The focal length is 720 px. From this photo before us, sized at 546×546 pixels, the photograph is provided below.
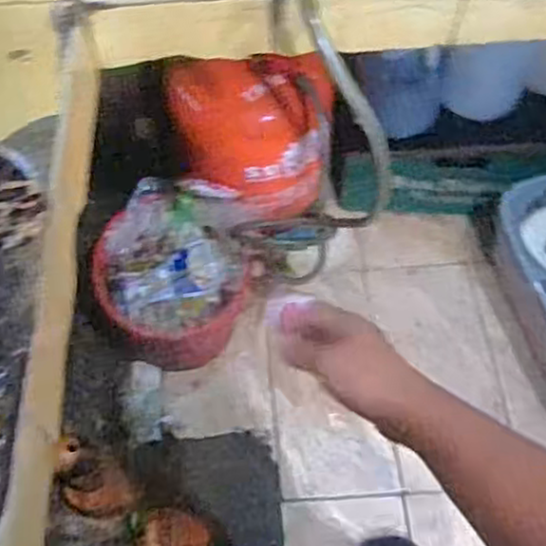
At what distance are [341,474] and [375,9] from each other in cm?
80.9

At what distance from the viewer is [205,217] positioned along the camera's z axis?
1184 mm

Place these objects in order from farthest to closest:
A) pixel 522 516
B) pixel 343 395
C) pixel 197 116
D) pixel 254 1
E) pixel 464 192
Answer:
pixel 464 192
pixel 197 116
pixel 254 1
pixel 343 395
pixel 522 516

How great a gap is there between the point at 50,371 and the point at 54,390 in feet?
0.060

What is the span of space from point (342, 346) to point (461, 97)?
805 mm

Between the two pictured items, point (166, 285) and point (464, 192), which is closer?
point (166, 285)

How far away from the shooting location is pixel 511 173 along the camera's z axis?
1321 millimetres

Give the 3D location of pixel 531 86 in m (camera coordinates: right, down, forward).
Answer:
(0.428, -0.312, 1.202)

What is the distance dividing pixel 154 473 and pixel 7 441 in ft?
2.563

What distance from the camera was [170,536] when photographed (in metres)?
1.224

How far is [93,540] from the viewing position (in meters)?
1.177

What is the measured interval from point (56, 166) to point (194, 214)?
0.583 meters

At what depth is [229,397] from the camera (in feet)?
4.350

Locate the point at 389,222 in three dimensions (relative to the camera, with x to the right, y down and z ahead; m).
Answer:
(0.222, -0.103, 1.426)

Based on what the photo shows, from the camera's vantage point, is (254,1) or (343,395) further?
(254,1)

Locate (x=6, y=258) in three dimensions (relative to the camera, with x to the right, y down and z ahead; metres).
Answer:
(-0.203, -0.012, 0.544)

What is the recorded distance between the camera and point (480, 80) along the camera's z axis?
1177 millimetres

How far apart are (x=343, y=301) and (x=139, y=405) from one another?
40.7 centimetres

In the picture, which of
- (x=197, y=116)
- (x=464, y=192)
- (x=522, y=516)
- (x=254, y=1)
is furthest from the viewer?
(x=464, y=192)

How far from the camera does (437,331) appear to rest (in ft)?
4.543

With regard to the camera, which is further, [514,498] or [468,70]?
[468,70]

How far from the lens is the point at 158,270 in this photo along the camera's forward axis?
1.160 metres

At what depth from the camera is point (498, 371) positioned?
1.338 metres
